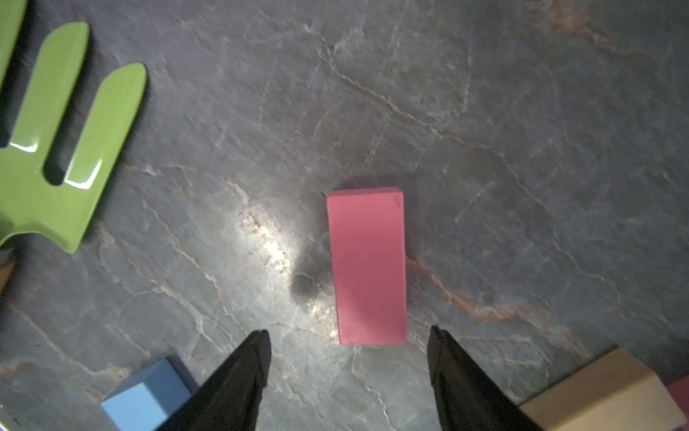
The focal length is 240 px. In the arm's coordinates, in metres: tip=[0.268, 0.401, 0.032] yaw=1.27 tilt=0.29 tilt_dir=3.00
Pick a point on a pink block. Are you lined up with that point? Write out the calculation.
Pink block: at (367, 265)
Where the gripper would land: (347, 339)
Error right in the picture ≈ 0.007 m
Error up in the picture ≈ 0.031 m
Picture right, in the arm's axes = (cos(yaw), sin(yaw)) = (cos(1.27), sin(1.27)) = (0.296, 0.955)
Picture up, in the arm's axes = (-sin(yaw), cos(yaw)) = (-0.955, 0.296)
Move = error right × picture right + error up × picture up = 0.007 × (0.296, 0.955) + 0.031 × (-0.955, 0.296) = (-0.028, 0.016) m
New position = tip + move = (0.268, 0.401) + (-0.028, 0.016) = (0.240, 0.417) m
Length of the move = √((-0.028)² + 0.016²) = 0.032 m
Lined up (within 0.02 m)? 0.032 ≥ 0.02, so no
